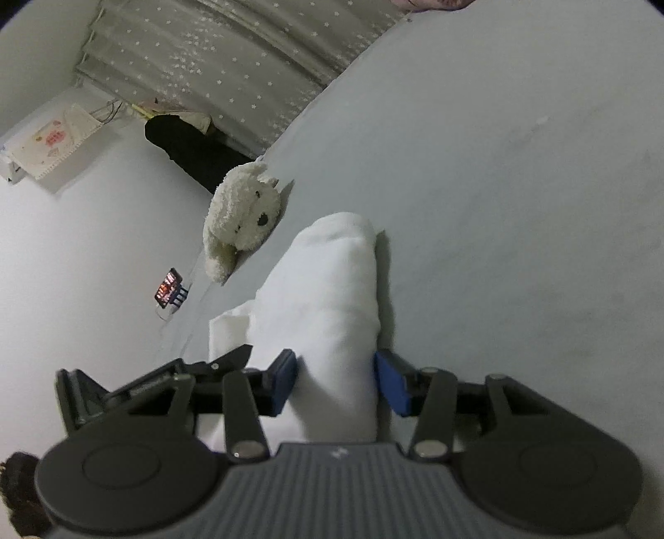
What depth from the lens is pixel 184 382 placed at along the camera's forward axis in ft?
0.27

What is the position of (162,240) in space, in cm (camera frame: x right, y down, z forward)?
(-122.0, -31.1, 187.7)

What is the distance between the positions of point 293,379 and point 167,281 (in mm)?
1168

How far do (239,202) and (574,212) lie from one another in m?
0.45

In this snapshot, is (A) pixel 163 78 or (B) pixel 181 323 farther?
(A) pixel 163 78

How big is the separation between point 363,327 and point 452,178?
4.75 inches

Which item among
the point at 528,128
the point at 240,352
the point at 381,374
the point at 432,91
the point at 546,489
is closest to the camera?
the point at 546,489

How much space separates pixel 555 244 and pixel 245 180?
463mm

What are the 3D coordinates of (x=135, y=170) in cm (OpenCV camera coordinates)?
(-160.4, -90.6, 192.9)

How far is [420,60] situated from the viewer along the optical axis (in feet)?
1.24

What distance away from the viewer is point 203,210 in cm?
226.8

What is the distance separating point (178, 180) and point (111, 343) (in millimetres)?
1463

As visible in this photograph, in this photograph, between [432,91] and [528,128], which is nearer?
[528,128]

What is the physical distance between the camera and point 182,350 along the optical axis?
573mm

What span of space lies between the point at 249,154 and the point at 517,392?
9.125 ft

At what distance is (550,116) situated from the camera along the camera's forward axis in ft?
0.45

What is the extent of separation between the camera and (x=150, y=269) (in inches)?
67.71

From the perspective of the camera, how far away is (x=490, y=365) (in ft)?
0.36

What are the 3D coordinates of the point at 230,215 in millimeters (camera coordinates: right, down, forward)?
(-172, -111, 462)

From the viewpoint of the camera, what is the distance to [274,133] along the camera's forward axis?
2.27 meters

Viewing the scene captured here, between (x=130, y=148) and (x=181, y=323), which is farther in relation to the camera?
(x=130, y=148)

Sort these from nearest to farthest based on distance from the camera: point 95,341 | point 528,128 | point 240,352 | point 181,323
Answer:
point 528,128, point 240,352, point 181,323, point 95,341

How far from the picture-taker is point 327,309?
0.15 meters
